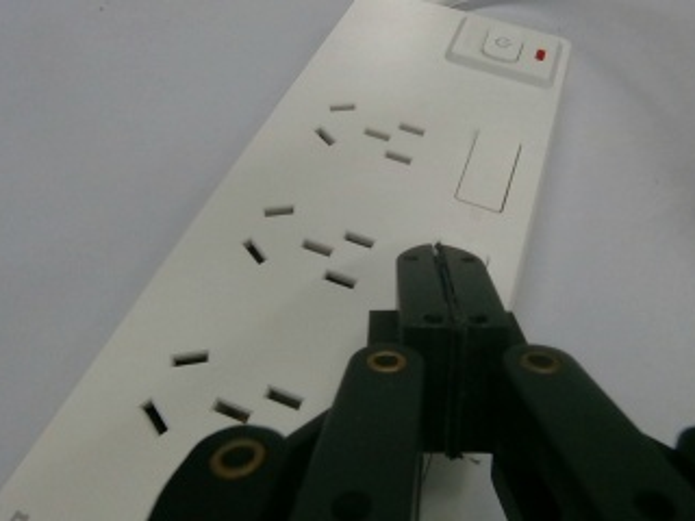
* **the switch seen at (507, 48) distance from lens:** 16.3 centimeters
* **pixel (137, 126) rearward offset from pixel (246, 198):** 4.9 centimeters
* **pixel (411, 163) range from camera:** 13.8 centimeters
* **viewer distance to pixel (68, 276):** 14.8 centimeters
